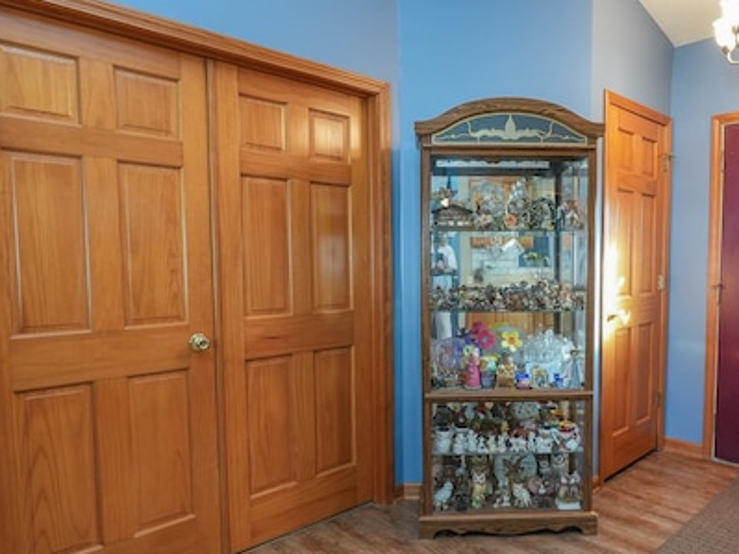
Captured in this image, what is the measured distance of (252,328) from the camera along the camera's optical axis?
7.73 feet

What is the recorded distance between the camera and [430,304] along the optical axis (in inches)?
95.3

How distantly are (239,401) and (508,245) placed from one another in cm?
138

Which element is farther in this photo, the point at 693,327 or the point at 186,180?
the point at 693,327

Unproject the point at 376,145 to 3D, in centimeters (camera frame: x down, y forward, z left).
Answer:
(-63, 262, -5)

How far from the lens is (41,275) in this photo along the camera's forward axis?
1947mm

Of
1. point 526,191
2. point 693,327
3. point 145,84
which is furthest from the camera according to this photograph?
point 693,327

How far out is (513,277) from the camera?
8.21 feet

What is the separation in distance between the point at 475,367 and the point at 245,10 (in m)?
1.77

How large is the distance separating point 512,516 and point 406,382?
2.65 ft

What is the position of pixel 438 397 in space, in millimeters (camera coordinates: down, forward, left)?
(543, 2364, -319)

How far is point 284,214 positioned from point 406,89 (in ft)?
2.94

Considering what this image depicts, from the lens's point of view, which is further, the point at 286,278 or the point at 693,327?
the point at 693,327

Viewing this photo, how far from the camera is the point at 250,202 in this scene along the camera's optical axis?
2.35 meters

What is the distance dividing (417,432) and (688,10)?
282 centimetres

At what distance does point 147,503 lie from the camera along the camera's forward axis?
2152mm

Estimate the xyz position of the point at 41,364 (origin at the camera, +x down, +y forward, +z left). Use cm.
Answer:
(29, 195, 106)

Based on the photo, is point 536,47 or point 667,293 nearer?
point 536,47

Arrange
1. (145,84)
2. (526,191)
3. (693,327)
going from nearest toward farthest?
(145,84) < (526,191) < (693,327)

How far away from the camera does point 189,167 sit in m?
2.21

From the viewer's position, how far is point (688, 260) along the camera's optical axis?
3153mm

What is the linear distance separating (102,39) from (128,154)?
383 mm

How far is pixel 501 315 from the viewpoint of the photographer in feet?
8.29
